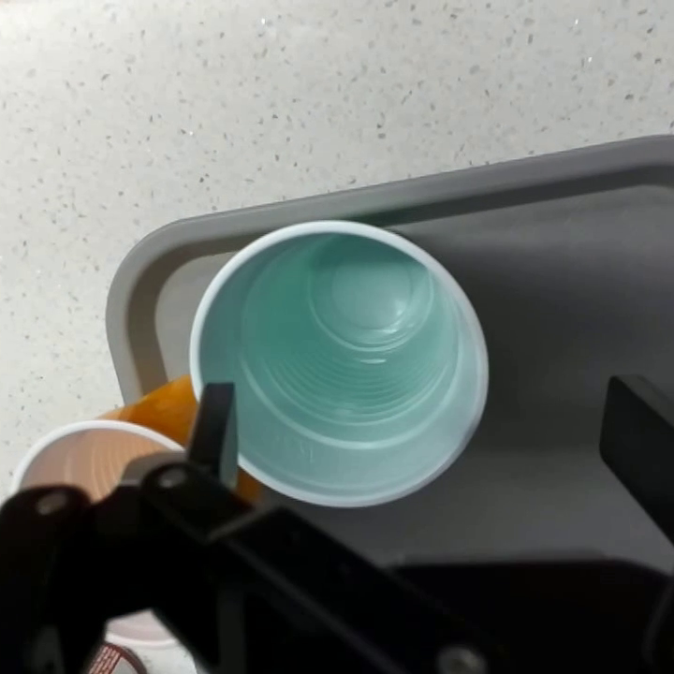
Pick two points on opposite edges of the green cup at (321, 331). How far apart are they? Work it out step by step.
Actual size ≈ 9.5 cm
Edge pixels: (262, 237), (421, 487)
Size in pixels = √((421 - 262)² + (487 - 237)²) = 296 px
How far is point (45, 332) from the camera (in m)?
0.367
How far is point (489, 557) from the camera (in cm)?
34.4
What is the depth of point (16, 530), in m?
0.102
